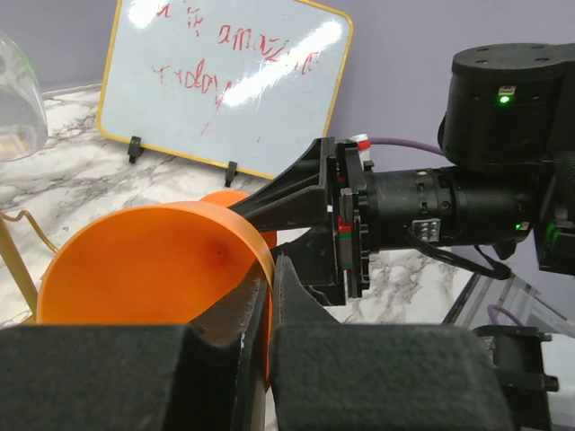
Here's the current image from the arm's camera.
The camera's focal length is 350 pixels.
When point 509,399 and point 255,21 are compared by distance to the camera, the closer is point 509,399.
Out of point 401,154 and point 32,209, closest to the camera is point 32,209.
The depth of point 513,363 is 0.310 m.
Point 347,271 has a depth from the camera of 0.230 m.
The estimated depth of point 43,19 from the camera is 0.547 m.
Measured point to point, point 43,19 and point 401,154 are 0.628 m apart.
